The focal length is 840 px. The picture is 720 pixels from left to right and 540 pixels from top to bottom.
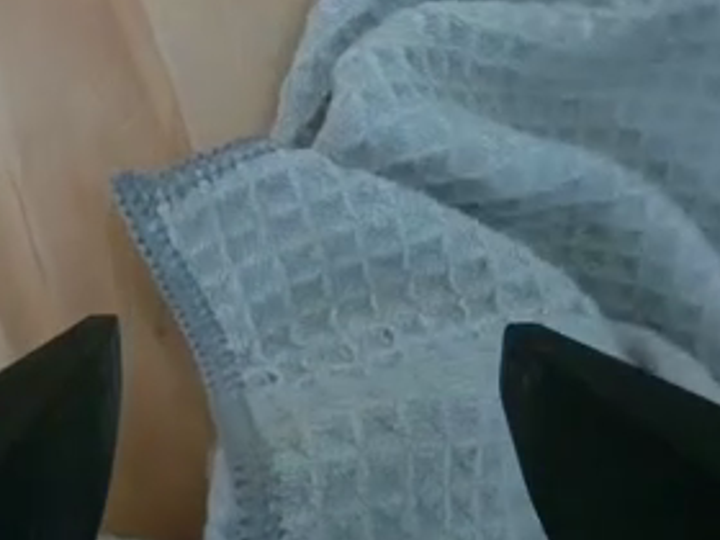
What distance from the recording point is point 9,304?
13.5cm

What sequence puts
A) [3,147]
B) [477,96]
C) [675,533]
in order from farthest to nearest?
1. [477,96]
2. [3,147]
3. [675,533]

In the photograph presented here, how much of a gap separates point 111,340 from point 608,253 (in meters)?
0.105

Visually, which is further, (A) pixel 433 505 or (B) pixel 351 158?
(B) pixel 351 158

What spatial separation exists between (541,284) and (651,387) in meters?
0.064

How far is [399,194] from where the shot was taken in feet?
0.470

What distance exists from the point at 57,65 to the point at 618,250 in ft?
0.364

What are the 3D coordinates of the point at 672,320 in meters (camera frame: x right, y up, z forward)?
(0.059, -0.009, 0.172)

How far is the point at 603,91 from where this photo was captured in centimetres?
16.6

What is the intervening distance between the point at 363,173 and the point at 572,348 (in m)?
0.054

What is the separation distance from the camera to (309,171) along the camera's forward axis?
136 millimetres

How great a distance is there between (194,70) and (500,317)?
7.0cm

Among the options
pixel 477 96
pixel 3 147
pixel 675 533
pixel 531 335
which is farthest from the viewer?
pixel 477 96

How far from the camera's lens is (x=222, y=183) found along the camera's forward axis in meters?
0.129

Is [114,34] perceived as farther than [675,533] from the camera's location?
Yes

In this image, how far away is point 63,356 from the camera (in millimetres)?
91

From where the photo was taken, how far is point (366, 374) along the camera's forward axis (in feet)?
0.443

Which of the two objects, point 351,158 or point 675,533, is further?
point 351,158

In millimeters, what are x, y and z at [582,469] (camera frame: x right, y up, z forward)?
(23, -20, 92)

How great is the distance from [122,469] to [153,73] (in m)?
0.071

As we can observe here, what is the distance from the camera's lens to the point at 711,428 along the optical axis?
81 millimetres

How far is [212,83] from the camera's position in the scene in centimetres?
15.2

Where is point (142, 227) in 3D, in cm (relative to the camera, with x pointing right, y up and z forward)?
(-3.4, 0.7, 12.8)
